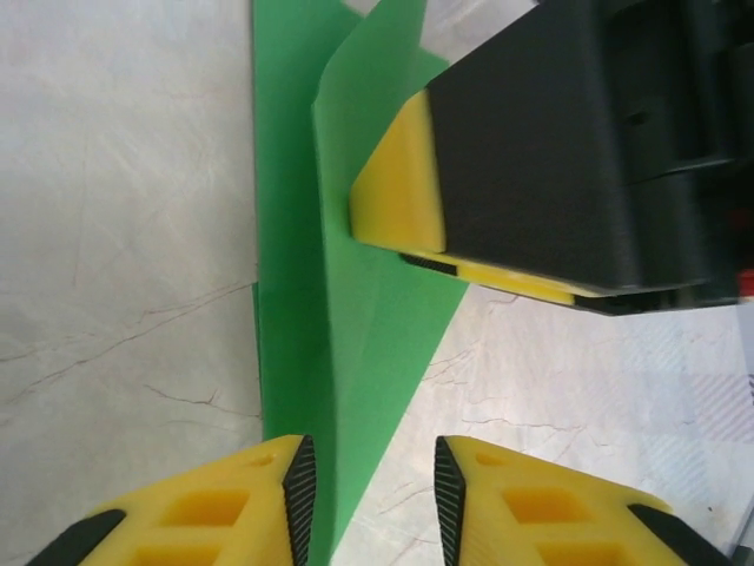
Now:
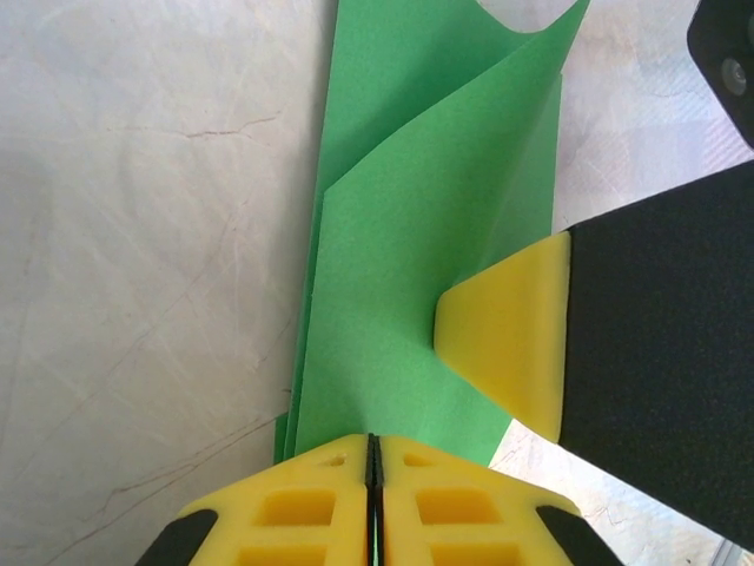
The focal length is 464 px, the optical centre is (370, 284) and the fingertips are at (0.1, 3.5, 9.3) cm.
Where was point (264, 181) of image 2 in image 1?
[223, 123]
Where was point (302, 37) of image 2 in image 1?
[238, 40]
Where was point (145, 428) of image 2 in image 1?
[161, 274]
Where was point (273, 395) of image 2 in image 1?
[248, 265]
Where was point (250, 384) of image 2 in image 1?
[229, 256]
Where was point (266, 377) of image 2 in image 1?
[241, 252]
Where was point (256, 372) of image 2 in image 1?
[232, 249]
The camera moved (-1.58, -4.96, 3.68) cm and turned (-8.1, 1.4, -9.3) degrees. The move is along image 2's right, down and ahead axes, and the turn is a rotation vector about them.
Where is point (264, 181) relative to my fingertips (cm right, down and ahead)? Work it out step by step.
In image 1: (223, 123)
Lens distortion: small
Corrected for the turn = (223, 123) rotated by (8.1, -1.4, 9.3) degrees = (236, 19)
Disparity in y = 19 − 181 = -162 px
Pixels from centre = 19 − 284 = -265 px
Depth = (focal length × move down − pixels from centre × move ahead) / disparity = (464 × (-4.96) − (-265) × 3.68) / (-162) = (-2301.44 − (-975.2)) / (-162) = -1326.24 / (-162) = 8.2 cm
Right of the camera = (x − centre x) × depth / focal length = (264 − 370) × 8.2 / 464 = -1.9 cm
Down from the camera = (y − centre y) × depth / focal length = (181 − 284) × 8.2 / 464 = -1.8 cm
From the fingertips = (right, down, depth) − fingertips = (-1.9, -1.8, 8.2) − (0.1, 3.5, 9.3) = (-2.0, -5.3, -1.1) cm
Between the fingers? no
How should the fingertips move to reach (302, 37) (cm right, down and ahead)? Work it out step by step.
In image 1: (238, 40)
Lens distortion: small
Corrected for the turn = (238, 40) rotated by (8.1, -1.4, 9.3) degrees = (264, -75)
Disparity in y = -75 − 37 = -112 px
Pixels from centre = -75 − 284 = -359 px
Depth = (focal length × move down − pixels from centre × move ahead) / disparity = (464 × (-4.96) − (-359) × 3.68) / (-112) = (-2301.44 − (-1321.12)) / (-112) = -980.32 / (-112) = 8.8 cm
Right of the camera = (x − centre x) × depth / focal length = (302 − 370) × 8.8 / 464 = -1.3 cm
Down from the camera = (y − centre y) × depth / focal length = (37 − 284) × 8.8 / 464 = -4.7 cm
From the fingertips = (right, down, depth) − fingertips = (-1.3, -4.7, 8.8) − (0.1, 3.5, 9.3) = (-1.4, -8.2, -0.5) cm
Between the fingers? no
